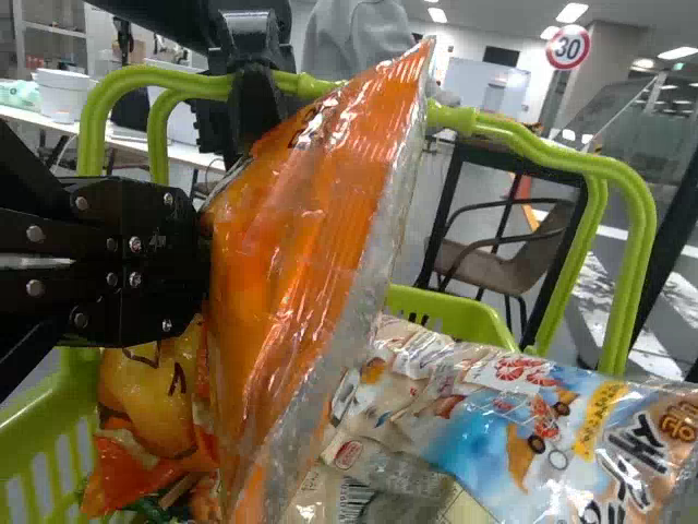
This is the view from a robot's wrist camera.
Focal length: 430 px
The spot at <659, 353> lies at roughly 223 cm from the camera.
Of the spot at <168, 269> and the spot at <665, 306>, the camera is closer to the spot at <168, 269>.
For the spot at <164, 202> versus the spot at <668, 240>, closer to the camera is the spot at <164, 202>.
The distance of the spot at <164, 202> from the spot at <680, 367> is about 265 cm.
The straight-line distance between the spot at <645, 359> and the spot at <665, 306> is 99 cm.
